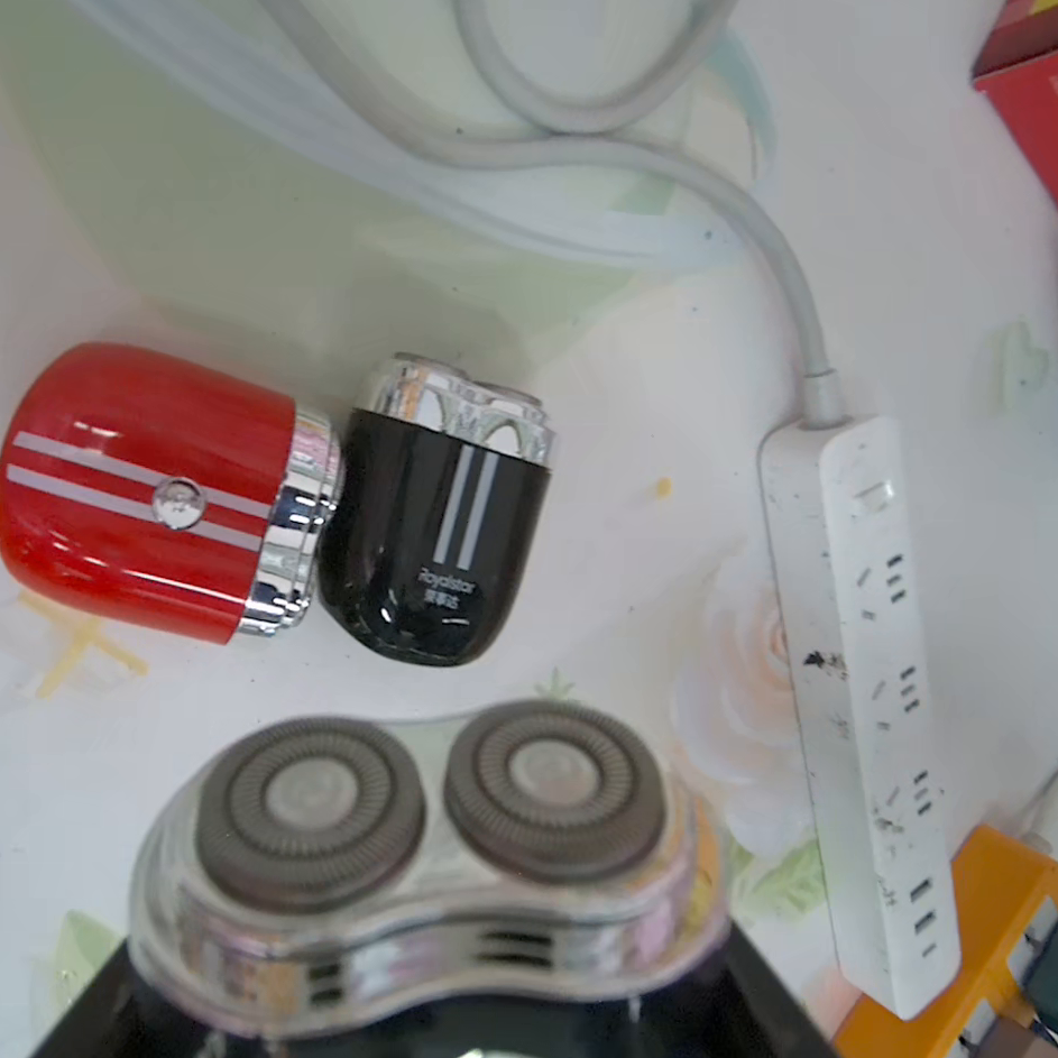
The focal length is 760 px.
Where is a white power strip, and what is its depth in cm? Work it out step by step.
Pixel: (865, 707)
Opposite edges: (824, 426), (898, 1014)
Size in the image = √((898 - 824)² + (1014 - 426)²) = 593 px
Real size ≈ 22.0 cm
Depth = focal length · real size / size in the image = 760 · 22.0 / 593 = 28.2 cm
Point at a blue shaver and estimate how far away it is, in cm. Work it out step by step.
Pixel: (407, 825)
Opposite edges: (128, 951), (720, 951)
Size in the image = 720 - 128 = 592 px
Real size ≈ 5.4 cm
Depth = focal length · real size / size in the image = 760 · 5.4 / 592 = 6.9 cm
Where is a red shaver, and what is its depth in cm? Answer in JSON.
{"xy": [153, 491], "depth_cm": 15.7}
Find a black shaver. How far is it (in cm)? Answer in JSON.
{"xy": [439, 533], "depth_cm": 18.3}
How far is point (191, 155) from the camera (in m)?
0.18
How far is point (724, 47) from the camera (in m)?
0.24
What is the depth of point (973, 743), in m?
0.34
